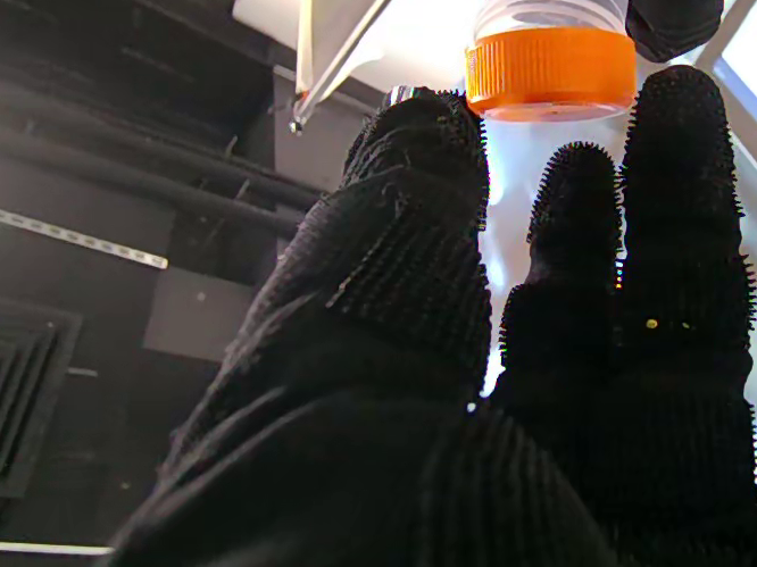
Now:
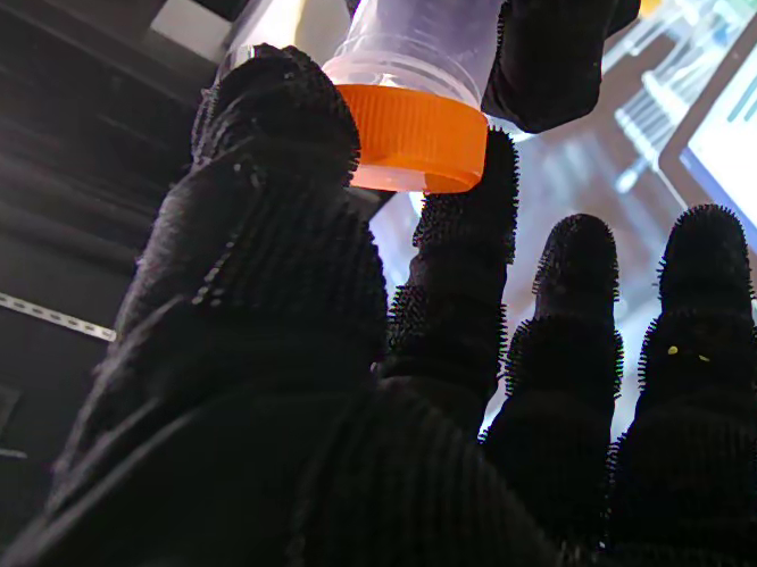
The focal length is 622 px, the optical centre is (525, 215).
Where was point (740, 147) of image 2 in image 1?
out of view
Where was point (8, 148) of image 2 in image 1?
[40, 86]
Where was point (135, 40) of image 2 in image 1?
out of view
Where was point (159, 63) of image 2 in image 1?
out of view
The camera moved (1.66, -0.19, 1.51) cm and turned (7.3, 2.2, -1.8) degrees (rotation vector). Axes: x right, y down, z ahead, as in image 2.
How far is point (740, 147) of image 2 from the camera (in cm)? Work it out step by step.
In image 1: out of view, so can't triangulate
Estimated depth ~ 80.1 cm
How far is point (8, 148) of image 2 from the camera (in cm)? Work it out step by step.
In image 1: (40, 86)
Lens distortion: small
Corrected for the turn = (40, 86) rotated by (-7.3, -2.2, 1.8) degrees = (14, 149)
Disparity in x = 14 - 8 = 6 px, too small to triangulate
Estimated depth ~ 289.8 cm
